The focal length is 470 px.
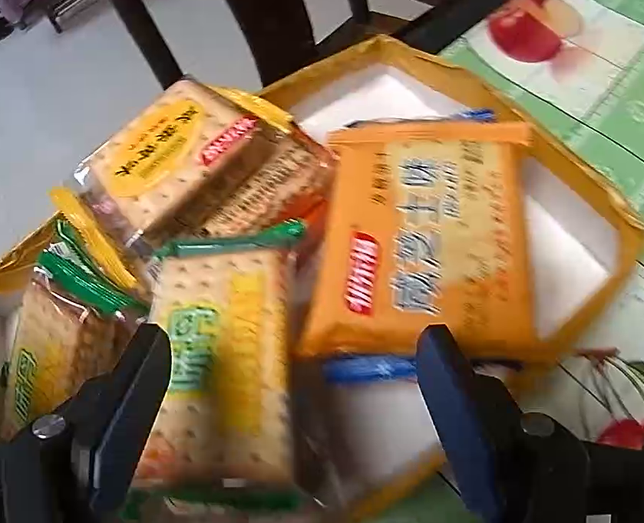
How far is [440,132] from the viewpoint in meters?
0.172

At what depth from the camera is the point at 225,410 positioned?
5.16 inches

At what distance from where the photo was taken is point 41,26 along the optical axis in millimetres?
2363

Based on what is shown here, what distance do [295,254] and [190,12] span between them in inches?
82.71

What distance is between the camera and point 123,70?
174.5 cm

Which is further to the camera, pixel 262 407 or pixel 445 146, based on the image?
pixel 445 146

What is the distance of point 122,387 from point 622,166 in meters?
0.252

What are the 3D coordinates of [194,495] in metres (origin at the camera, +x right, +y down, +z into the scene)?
(-0.036, 0.070, 0.124)

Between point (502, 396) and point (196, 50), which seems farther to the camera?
point (196, 50)

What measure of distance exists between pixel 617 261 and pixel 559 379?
0.185ft

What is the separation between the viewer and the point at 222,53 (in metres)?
1.615

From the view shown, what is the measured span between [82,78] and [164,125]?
2051 mm

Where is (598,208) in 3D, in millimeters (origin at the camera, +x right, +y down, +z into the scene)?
(116, -19, 174)

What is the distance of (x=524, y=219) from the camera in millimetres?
150

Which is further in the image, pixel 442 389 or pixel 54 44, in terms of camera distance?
pixel 54 44

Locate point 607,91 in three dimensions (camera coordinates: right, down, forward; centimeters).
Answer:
(18.0, -9.9, 24.1)

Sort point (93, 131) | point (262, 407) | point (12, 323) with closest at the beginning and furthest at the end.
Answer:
point (262, 407), point (12, 323), point (93, 131)

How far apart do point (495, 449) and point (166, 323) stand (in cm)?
11.2

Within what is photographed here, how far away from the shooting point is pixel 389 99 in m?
0.257

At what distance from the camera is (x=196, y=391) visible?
0.444 ft

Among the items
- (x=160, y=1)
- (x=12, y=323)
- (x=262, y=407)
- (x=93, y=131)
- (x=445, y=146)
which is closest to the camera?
(x=262, y=407)

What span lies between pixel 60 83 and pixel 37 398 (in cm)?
221.4

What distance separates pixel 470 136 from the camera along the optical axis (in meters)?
0.168
